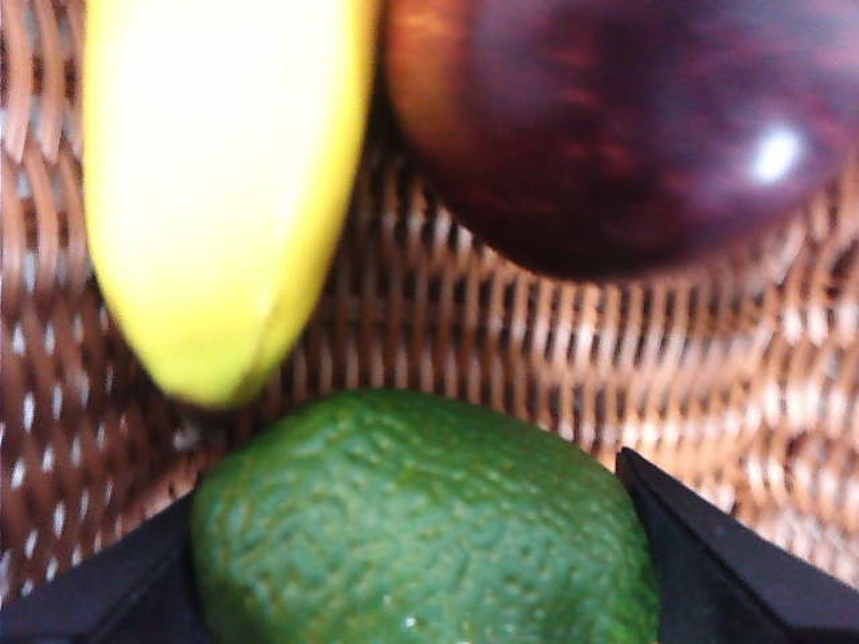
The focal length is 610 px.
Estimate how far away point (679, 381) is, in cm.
13.8
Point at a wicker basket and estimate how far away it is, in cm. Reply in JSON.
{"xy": [720, 369], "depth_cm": 13.9}
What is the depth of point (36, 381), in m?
0.094
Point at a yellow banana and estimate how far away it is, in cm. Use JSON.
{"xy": [224, 106], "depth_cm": 8.0}
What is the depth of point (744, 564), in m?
0.079
